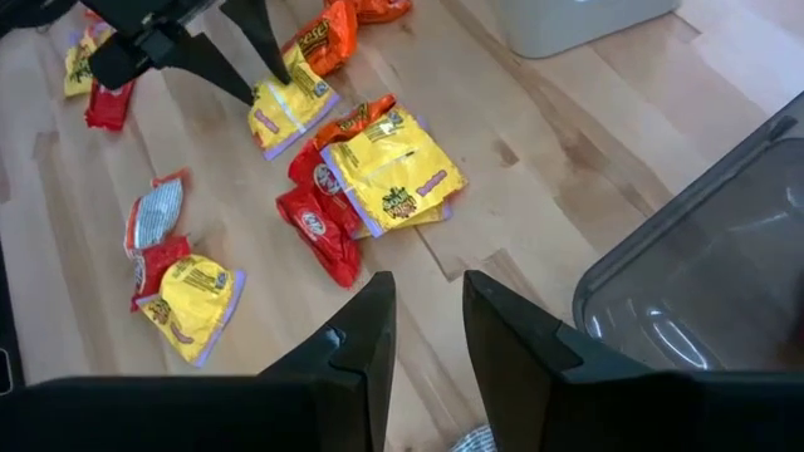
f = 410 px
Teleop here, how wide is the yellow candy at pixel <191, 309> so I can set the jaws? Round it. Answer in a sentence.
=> To fit around the yellow candy at pixel <191, 309>, the fingers should spread 5 cm.
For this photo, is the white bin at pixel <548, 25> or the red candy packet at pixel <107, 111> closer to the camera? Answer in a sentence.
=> Depth-wise, of the white bin at pixel <548, 25> and the red candy packet at pixel <107, 111>, the nearer is the white bin.
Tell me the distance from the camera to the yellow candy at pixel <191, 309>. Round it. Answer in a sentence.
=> The range from the camera to the yellow candy at pixel <191, 309> is 31 cm.
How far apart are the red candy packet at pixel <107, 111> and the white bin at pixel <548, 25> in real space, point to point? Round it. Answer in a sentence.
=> The vector from the red candy packet at pixel <107, 111> to the white bin at pixel <548, 25> has a length of 40 cm.
